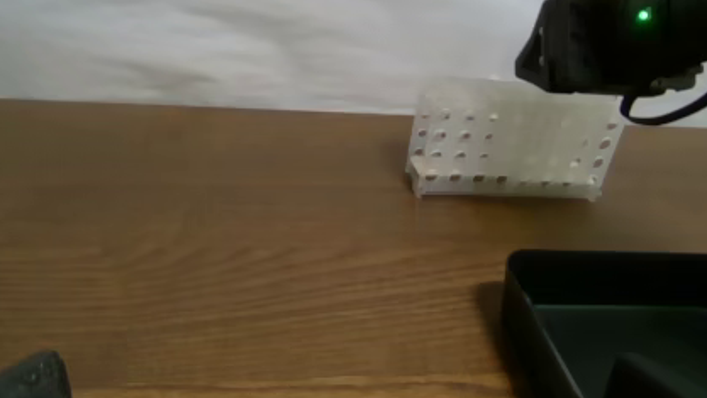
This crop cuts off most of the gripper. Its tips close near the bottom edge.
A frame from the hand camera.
The black tray near 692,310 lies to the gripper's right.
